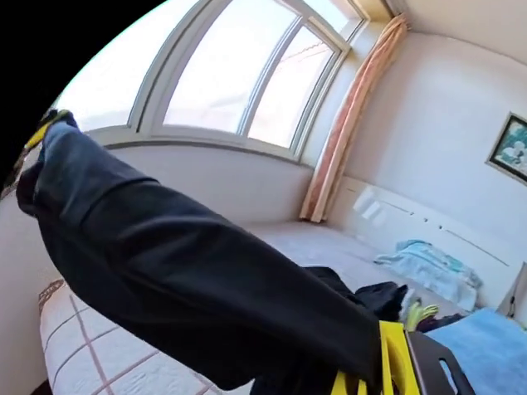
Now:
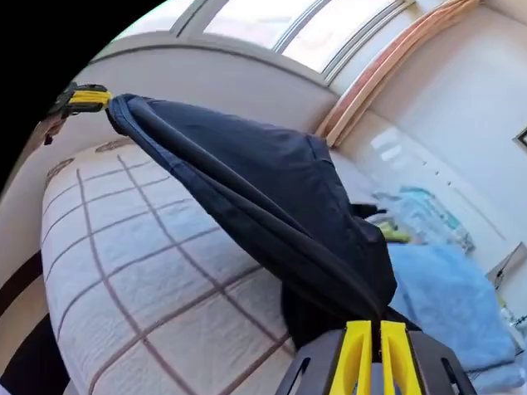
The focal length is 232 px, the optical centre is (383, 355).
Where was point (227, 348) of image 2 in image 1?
out of view
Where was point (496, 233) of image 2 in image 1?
[498, 262]
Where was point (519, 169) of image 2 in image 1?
[500, 192]
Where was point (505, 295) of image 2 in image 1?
[523, 318]
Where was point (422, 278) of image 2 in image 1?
[487, 369]
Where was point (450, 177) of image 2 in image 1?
[439, 221]
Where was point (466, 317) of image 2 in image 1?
out of view
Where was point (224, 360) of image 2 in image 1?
out of view
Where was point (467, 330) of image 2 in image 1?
out of view
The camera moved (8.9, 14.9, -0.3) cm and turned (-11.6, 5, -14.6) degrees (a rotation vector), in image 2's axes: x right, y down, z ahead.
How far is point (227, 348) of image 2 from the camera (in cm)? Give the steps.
In image 1: out of view, so can't triangulate
Depth ≈ 37.4 cm
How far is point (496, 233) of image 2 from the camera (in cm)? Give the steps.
In image 1: (498, 262)
Lens distortion: too large to triangulate
Depth ≈ 168.8 cm
